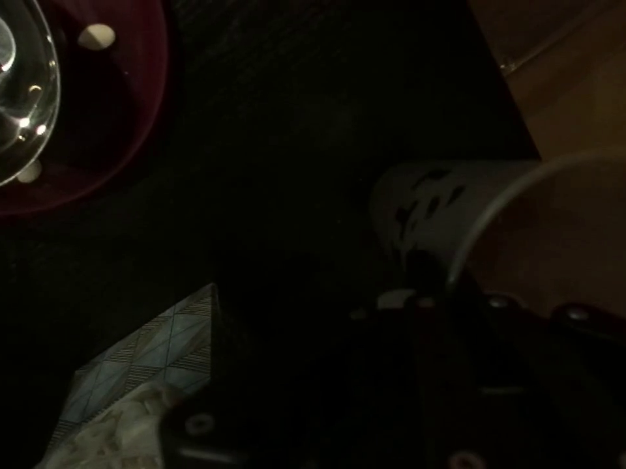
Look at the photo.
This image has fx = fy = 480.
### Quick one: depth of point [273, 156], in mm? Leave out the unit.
311

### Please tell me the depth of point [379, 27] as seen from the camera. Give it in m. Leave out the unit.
0.292

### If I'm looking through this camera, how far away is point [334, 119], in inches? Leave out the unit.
12.2

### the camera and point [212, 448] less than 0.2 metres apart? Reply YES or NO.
YES.

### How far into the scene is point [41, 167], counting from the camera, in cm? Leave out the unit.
28.1

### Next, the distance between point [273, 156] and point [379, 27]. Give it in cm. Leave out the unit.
10.3

